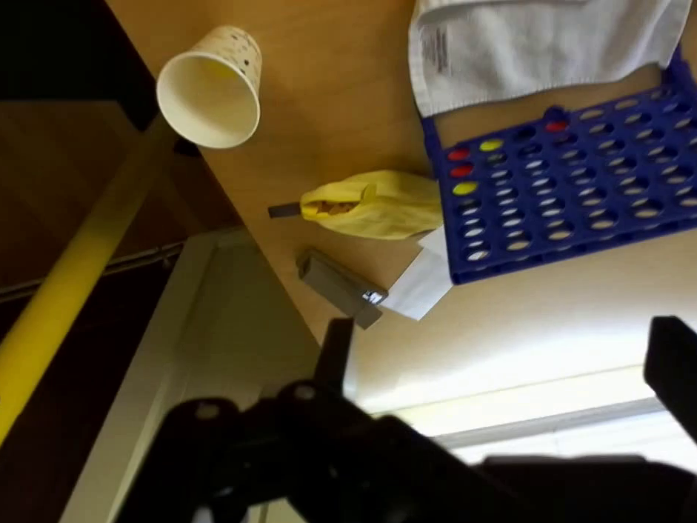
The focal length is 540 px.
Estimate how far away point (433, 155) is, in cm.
59.2
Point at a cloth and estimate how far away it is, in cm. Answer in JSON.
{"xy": [503, 49], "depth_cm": 55.8}
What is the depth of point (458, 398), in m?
1.019
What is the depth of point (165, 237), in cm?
177.8
